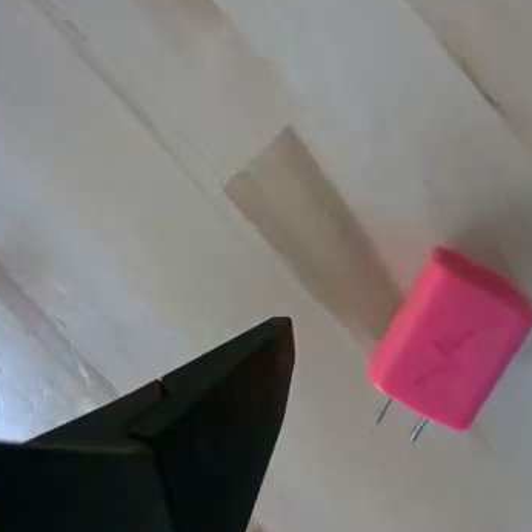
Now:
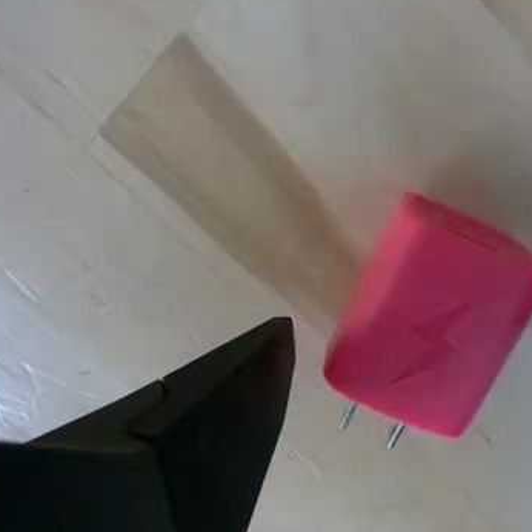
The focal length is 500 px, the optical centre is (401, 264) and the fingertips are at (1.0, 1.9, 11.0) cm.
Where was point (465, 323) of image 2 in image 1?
[472, 344]
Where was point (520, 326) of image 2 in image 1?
[513, 350]
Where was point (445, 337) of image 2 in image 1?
[456, 353]
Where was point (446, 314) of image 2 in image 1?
[458, 337]
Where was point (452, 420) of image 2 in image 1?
[460, 416]
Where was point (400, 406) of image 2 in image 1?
[422, 400]
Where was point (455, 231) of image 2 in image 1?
[469, 277]
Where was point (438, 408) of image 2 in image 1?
[450, 405]
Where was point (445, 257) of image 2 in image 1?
[460, 295]
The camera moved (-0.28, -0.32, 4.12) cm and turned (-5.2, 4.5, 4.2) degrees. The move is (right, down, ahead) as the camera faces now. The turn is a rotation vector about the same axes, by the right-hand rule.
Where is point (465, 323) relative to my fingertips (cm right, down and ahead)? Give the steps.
In image 1: (472, 344)
Lens distortion: small
With the camera's turn undone = (472, 344) rotated by (5.2, -4.5, -4.2) degrees = (436, 294)
Disparity in x = 436 - 465 = -29 px
Pixels from centre = 436 - 401 = 35 px
Depth = (focal length * move right - pixels from centre * move ahead) / disparity = (500 * (-0.28) - 35 * 4.12) / (-29) = (-140 - 144.2) / (-29) = -284.2 / (-29) = 9.8 cm
Right of the camera = (x - centre x) * depth / focal length = (465 - 401) * 9.8 / 500 = 1.3 cm
Down from the camera = (y - centre y) * depth / focal length = (323 - 264) * 9.8 / 500 = 1.2 cm
From the fingertips = (right, down, depth) - fingertips = (1.3, 1.2, 9.8) - (1.0, 1.9, 11.0) = (0.3, -0.7, -1.2) cm
If I closed now, would that point be between the fingertips? maybe
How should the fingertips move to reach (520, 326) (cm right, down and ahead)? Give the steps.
In image 1: (513, 350)
Lens distortion: small
With the camera's turn undone = (513, 350) rotated by (5.2, -4.5, -4.2) degrees = (476, 296)
Disparity in x = 476 - 520 = -44 px
Pixels from centre = 476 - 401 = 75 px
Depth = (focal length * move right - pixels from centre * move ahead) / disparity = (500 * (-0.28) - 75 * 4.12) / (-44) = (-140 - 309) / (-44) = -449 / (-44) = 10.2 cm
Right of the camera = (x - centre x) * depth / focal length = (520 - 401) * 10.2 / 500 = 2.4 cm
Down from the camera = (y - centre y) * depth / focal length = (326 - 264) * 10.2 / 500 = 1.3 cm
From the fingertips = (right, down, depth) - fingertips = (2.4, 1.3, 10.2) - (1.0, 1.9, 11.0) = (1.4, -0.6, -0.8) cm
If I closed now, would that point be between the fingertips? yes
